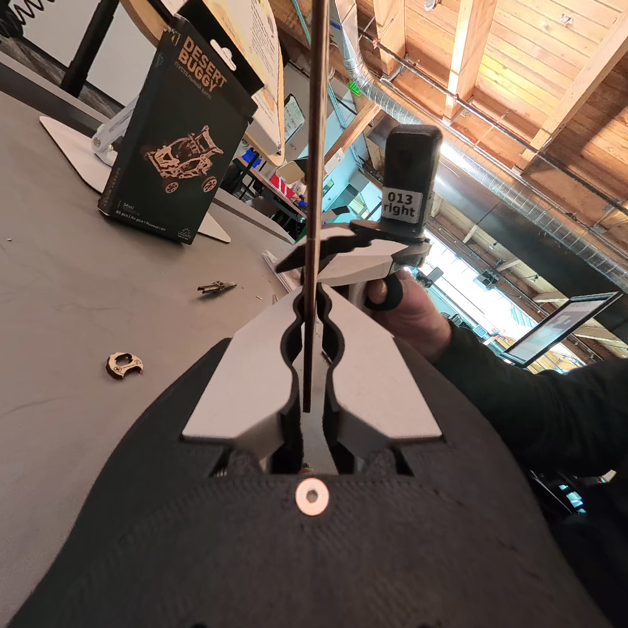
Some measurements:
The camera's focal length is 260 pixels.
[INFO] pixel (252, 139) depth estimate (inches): 15.5
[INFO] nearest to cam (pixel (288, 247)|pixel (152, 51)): pixel (288, 247)
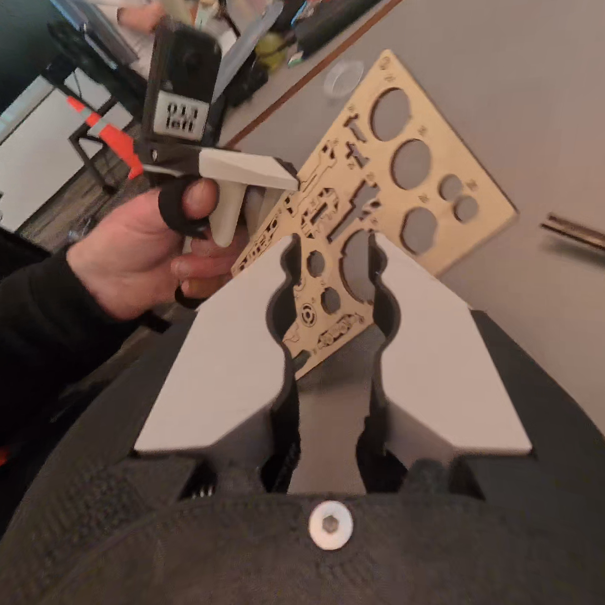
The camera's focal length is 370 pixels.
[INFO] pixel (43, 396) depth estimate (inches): 13.8
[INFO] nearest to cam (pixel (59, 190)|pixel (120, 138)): pixel (120, 138)
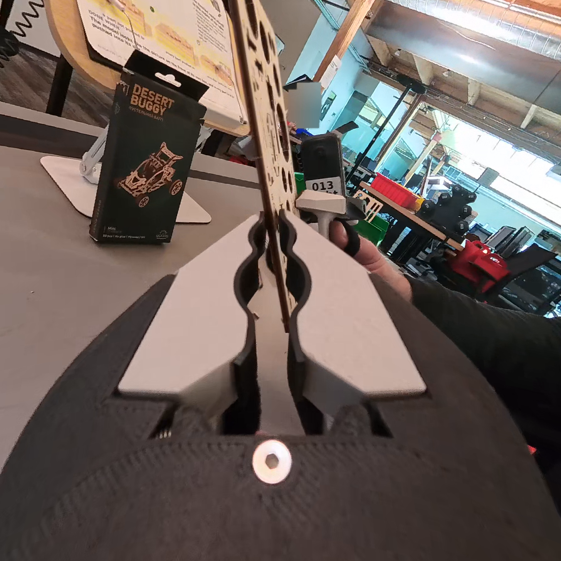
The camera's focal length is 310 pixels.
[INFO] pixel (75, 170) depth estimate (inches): 17.2
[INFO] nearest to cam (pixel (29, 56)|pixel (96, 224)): pixel (96, 224)
